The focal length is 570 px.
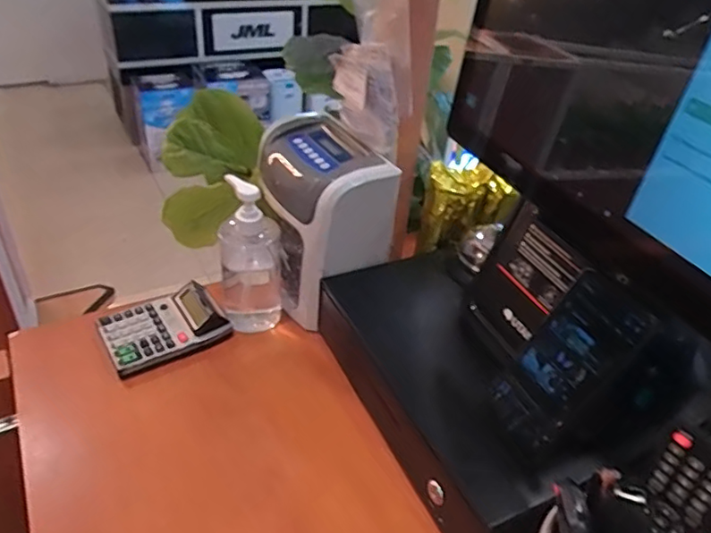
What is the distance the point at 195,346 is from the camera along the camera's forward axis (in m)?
0.674

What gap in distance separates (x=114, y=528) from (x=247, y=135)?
526mm

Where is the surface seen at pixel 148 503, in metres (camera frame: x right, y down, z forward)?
(-0.206, 0.235, 0.565)

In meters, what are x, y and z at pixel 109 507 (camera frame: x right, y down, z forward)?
(-0.243, 0.238, 0.562)

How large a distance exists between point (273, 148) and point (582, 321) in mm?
430

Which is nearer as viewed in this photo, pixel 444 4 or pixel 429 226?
pixel 429 226

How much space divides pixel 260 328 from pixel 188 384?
122 mm

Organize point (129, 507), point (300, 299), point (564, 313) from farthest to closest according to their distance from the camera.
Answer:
point (300, 299)
point (129, 507)
point (564, 313)

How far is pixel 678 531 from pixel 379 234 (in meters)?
0.404

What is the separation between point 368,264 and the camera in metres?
0.690

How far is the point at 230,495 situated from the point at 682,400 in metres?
0.443

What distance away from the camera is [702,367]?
0.512m

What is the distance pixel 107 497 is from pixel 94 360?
156 mm

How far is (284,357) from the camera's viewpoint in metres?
0.677

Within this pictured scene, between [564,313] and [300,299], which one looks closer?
[564,313]

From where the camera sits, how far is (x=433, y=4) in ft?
2.004

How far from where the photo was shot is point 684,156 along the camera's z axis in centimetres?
36.9

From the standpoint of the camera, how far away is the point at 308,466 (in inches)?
23.08

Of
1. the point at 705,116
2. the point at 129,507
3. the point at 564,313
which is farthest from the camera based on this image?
the point at 129,507

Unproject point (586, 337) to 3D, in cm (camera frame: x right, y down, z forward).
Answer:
(18.4, 5.7, 45.0)

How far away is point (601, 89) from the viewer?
7.056 ft

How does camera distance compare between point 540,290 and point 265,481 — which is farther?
point 265,481

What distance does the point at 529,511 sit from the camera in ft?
1.506
